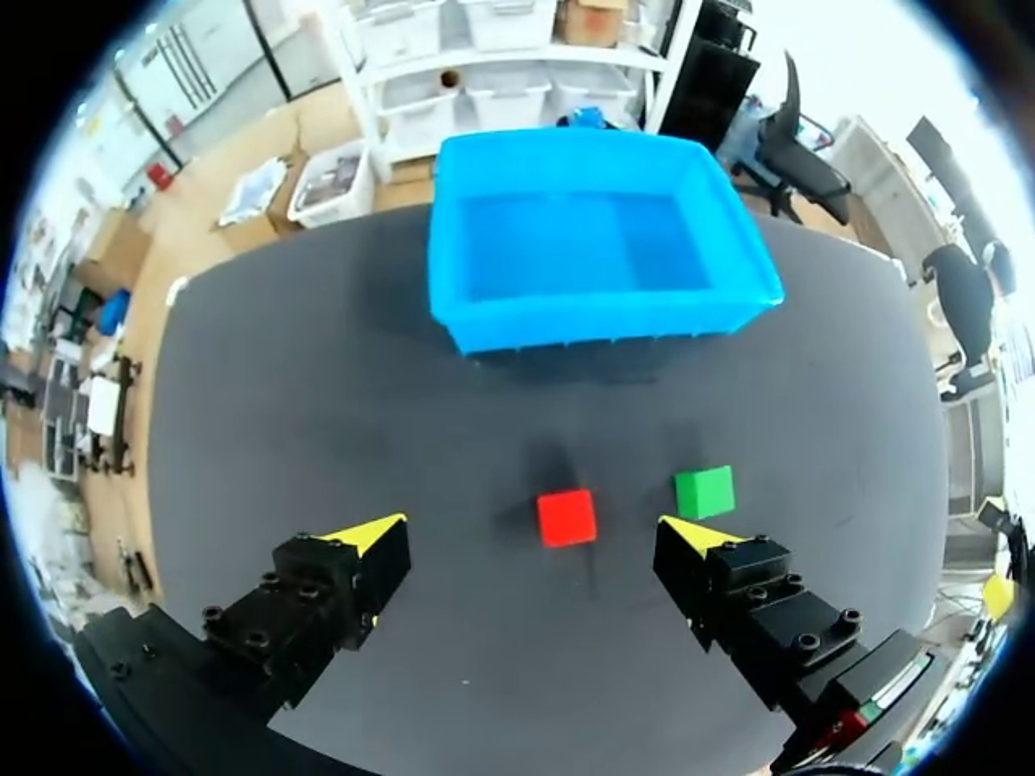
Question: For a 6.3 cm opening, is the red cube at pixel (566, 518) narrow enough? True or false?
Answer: true

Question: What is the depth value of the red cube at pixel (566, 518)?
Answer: around 19 cm

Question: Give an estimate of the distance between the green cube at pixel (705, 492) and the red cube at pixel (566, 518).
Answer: around 9 cm

